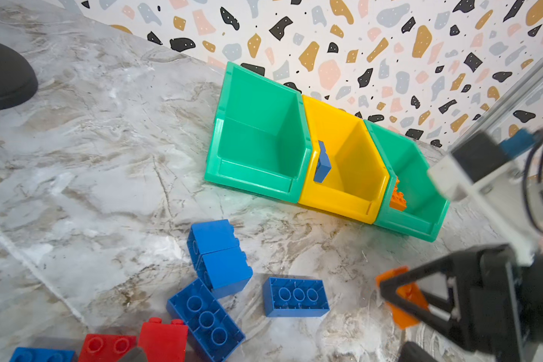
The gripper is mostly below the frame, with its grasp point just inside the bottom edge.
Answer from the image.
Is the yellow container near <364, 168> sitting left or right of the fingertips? For alignment with the yellow container near <364, 168>, the direction of travel is right.
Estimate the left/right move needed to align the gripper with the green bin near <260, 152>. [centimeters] I need to move sideways to line up with the green bin near <260, 152>, and the move is 1.9 centimeters left.
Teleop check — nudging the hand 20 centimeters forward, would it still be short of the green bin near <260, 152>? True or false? True.
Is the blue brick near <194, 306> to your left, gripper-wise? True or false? True.
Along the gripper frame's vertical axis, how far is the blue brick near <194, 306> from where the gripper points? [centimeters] In the gripper's own frame, the vertical correction needed to align with the blue brick near <194, 306> is 7.2 centimeters down.
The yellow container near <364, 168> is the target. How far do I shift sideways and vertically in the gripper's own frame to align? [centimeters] The alignment correction needed for the yellow container near <364, 168> in the end effector's frame is 14.3 centimeters right and 3.3 centimeters down.
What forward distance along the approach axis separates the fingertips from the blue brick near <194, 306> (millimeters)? For the fingertips to be even with the blue brick near <194, 306>, the arm must advance 95 millimeters.
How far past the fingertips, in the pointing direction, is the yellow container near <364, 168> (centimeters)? The approach depth from the fingertips to the yellow container near <364, 168> is about 32.1 centimeters.
